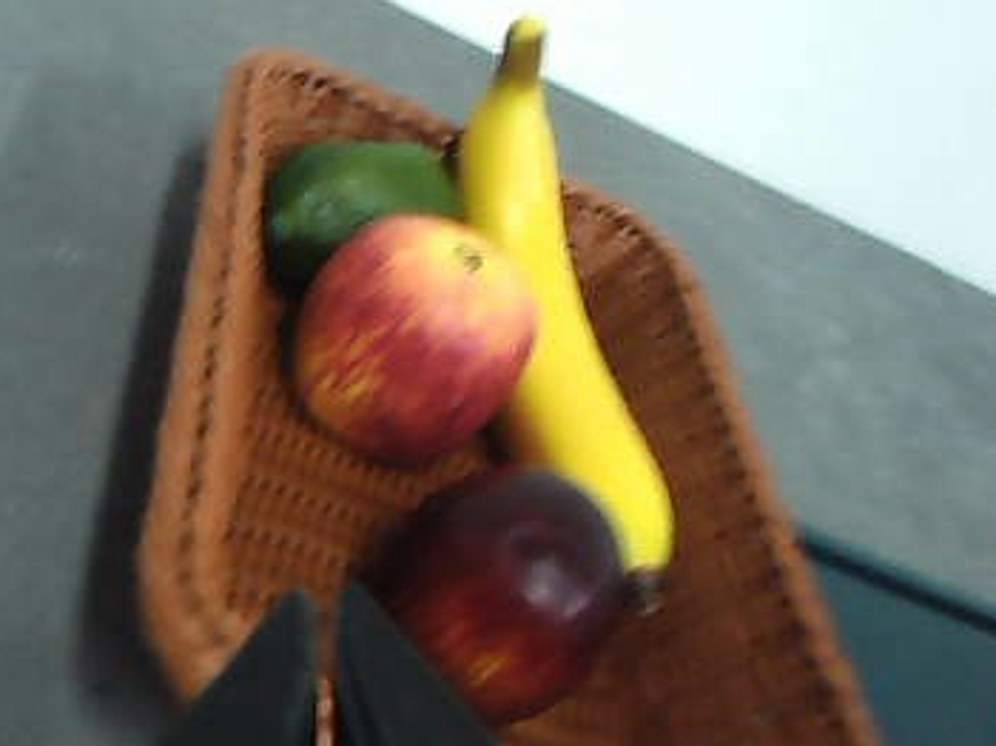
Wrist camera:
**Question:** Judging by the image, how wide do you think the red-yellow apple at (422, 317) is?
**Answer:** 6.6 centimetres

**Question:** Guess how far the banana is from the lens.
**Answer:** 40.3 centimetres

